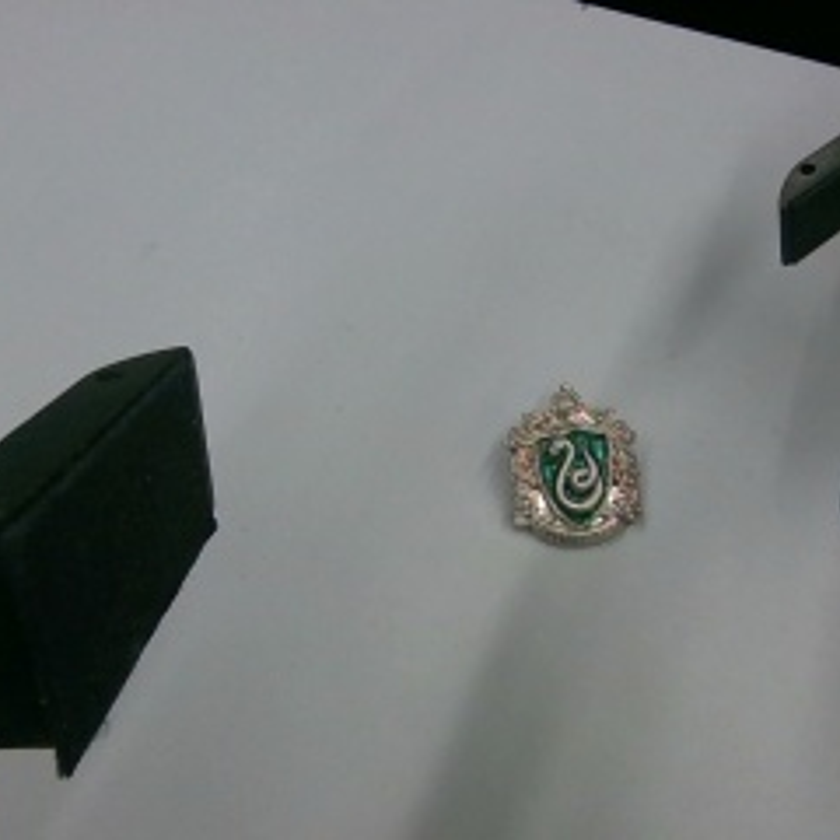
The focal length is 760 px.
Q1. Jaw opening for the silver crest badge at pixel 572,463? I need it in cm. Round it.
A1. Around 3 centimeters, I'd say.

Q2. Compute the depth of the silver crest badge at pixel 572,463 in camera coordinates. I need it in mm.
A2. Looks like 190 millimeters.

